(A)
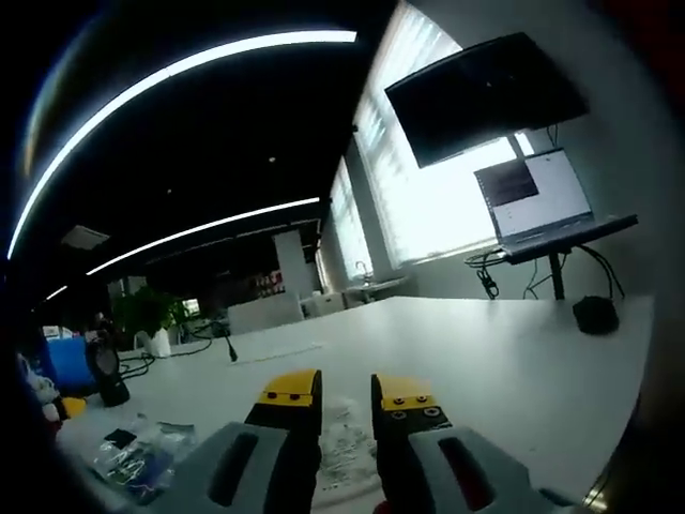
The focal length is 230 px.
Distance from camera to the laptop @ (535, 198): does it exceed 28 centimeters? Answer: yes
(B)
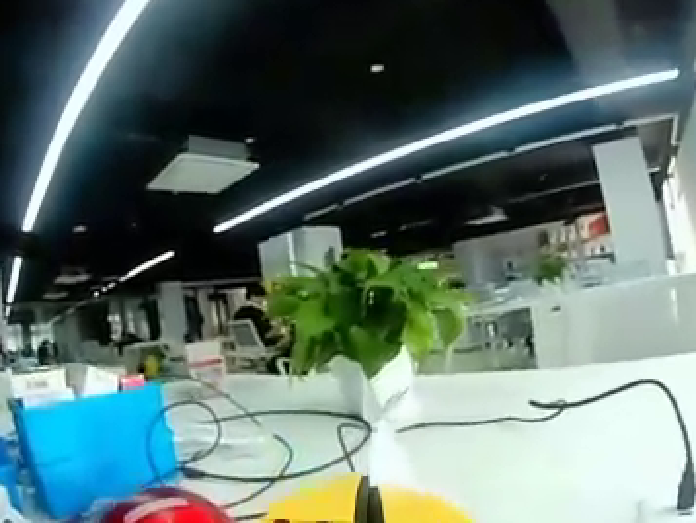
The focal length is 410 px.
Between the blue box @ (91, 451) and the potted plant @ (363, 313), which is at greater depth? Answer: the potted plant
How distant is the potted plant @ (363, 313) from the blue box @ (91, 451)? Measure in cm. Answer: 47.0 centimeters
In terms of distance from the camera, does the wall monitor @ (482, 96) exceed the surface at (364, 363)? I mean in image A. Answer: yes
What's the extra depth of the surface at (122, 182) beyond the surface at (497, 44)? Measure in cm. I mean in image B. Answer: 133.8 centimeters
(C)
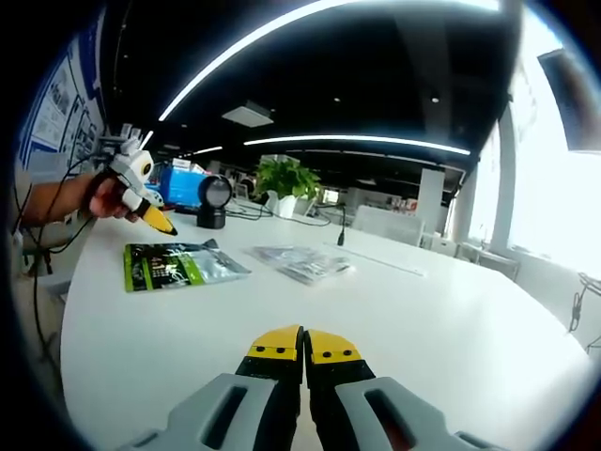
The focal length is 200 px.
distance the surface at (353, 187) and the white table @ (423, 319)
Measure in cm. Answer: 531.9 centimeters
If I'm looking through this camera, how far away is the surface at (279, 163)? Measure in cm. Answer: 96.3 centimeters
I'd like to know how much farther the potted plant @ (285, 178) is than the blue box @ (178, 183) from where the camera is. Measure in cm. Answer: 31.5 centimeters
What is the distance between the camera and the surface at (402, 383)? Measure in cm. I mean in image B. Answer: 70.8 centimeters
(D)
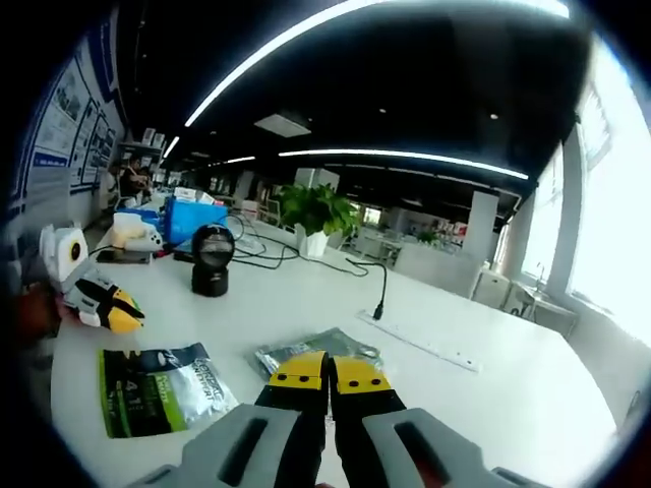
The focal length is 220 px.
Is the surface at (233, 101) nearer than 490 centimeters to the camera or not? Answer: yes
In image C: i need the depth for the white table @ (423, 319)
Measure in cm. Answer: 20.3 centimeters
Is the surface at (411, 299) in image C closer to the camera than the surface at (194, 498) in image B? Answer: no
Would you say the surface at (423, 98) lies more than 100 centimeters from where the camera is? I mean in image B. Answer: yes
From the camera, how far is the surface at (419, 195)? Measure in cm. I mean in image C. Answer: 468.7 centimeters
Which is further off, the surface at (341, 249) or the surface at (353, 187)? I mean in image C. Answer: the surface at (353, 187)
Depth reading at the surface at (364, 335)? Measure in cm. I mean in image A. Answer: 53.9 centimeters
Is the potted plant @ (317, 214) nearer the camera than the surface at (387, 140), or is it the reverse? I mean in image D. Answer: the potted plant @ (317, 214)
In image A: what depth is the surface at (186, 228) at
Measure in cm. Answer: 340.9 centimeters
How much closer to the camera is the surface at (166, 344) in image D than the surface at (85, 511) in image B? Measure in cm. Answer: 17.1 centimeters
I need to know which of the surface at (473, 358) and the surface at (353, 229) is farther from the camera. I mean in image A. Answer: the surface at (353, 229)
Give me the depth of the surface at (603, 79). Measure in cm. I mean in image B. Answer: 299.8 centimeters
